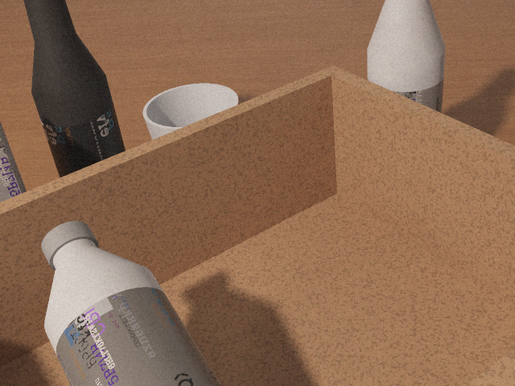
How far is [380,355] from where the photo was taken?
1.466 feet

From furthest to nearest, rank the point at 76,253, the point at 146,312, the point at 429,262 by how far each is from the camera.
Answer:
1. the point at 429,262
2. the point at 76,253
3. the point at 146,312

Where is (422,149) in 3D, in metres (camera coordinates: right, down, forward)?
(0.119, -0.031, 0.481)

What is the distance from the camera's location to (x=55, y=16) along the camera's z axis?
0.492 metres

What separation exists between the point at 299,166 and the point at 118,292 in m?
0.258

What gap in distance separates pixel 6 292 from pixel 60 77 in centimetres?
16.6

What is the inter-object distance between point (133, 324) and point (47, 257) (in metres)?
0.086

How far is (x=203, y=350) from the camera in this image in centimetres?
46.7

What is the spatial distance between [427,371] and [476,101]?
15.01 inches

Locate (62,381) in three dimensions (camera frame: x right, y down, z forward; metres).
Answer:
(-0.134, 0.130, 0.458)

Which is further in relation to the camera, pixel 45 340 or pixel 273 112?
pixel 273 112

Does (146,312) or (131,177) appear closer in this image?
(146,312)

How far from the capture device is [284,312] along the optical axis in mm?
489

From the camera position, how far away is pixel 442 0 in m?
0.977

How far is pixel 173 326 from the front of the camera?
1.105ft

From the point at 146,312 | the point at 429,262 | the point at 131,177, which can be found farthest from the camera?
the point at 429,262

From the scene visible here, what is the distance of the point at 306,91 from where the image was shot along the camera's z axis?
529 mm

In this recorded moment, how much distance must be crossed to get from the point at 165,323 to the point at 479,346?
0.743 ft

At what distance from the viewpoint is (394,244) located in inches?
21.16

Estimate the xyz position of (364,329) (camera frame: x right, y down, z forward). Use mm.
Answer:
(75, 96, 467)

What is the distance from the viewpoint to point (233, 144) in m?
0.510

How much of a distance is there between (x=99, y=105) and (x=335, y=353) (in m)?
0.264
